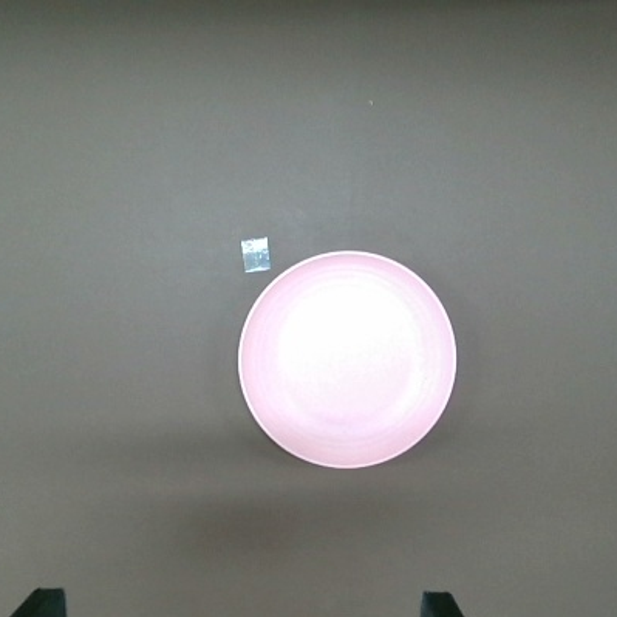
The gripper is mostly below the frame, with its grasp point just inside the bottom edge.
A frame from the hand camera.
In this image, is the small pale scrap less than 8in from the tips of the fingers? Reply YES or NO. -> NO
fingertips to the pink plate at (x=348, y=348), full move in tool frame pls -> right 2.8in, up 2.1in and forward 15.7in
